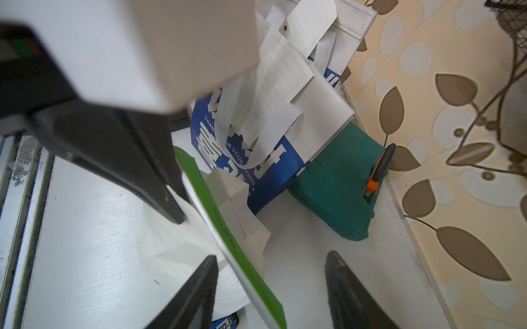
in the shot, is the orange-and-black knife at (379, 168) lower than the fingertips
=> no
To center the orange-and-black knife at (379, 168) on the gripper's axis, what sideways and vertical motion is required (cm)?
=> right: 23.9, down: 10.4
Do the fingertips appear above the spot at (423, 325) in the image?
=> yes
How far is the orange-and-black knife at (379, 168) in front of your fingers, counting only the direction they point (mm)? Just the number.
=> 291
